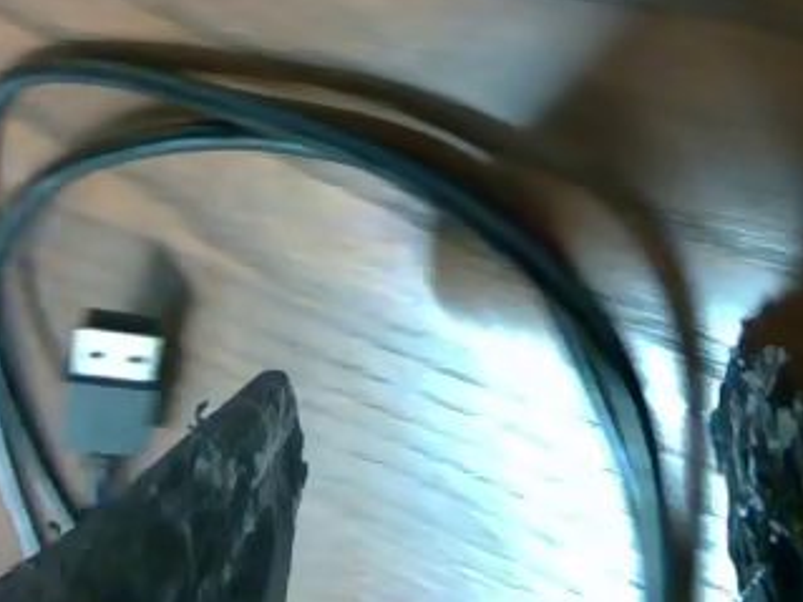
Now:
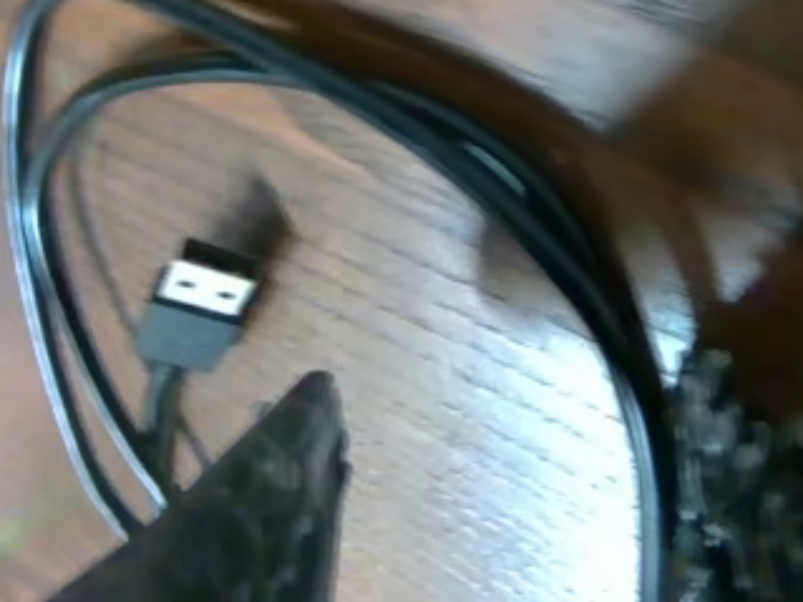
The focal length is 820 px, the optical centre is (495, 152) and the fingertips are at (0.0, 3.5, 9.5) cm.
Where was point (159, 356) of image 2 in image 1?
[92, 446]
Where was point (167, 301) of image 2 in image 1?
[81, 377]
